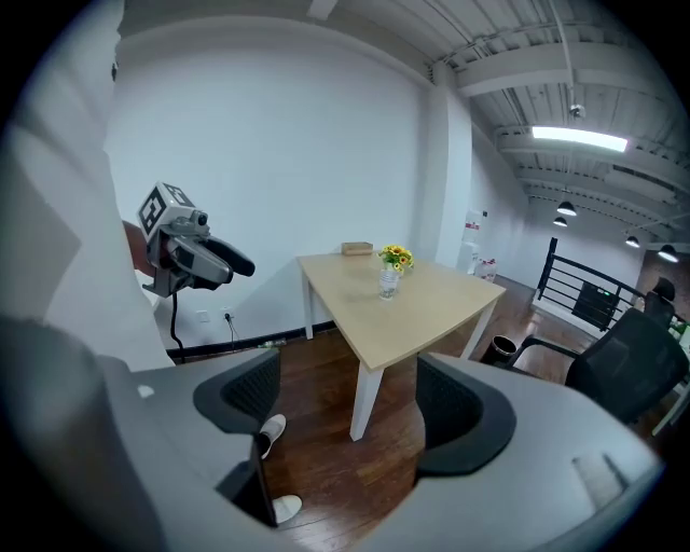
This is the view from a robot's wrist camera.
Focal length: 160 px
Question: Roughly how much farther back than the spot at pixel (x=328, y=191) is the spot at pixel (x=477, y=205)?
Answer: 983 millimetres

Question: Distance from camera: which is greater, the spot at pixel (x=449, y=275) or the spot at pixel (x=472, y=173)?
Answer: the spot at pixel (x=472, y=173)

Question: Checking: how far is the spot at pixel (x=350, y=257) from my camera right now?
Answer: 1198 millimetres

